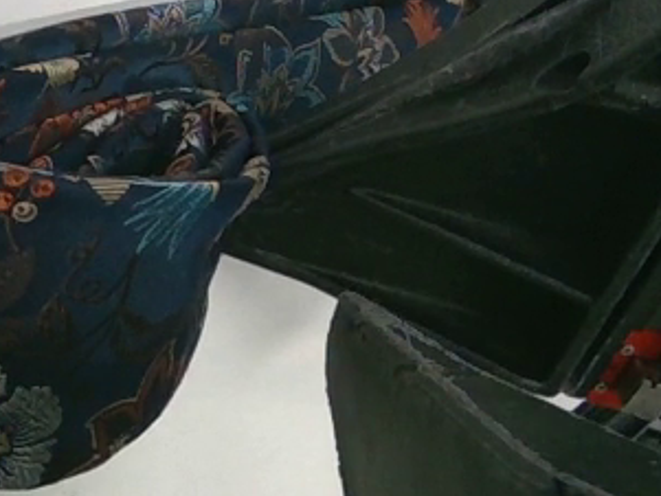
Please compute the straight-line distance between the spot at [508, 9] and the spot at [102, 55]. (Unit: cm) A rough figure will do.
8 cm or so.
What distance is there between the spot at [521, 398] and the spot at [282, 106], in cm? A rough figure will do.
12 cm or so.
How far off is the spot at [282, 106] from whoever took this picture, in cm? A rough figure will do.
I'd say 22 cm.
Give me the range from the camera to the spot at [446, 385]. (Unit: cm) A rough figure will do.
Its depth is about 11 cm.
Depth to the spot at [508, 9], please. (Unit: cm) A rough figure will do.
I'd say 20 cm.
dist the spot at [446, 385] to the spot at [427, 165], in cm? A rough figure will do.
It comes to 9 cm.
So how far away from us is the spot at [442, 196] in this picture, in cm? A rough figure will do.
I'd estimate 19 cm.
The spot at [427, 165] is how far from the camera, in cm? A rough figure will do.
19 cm or so.
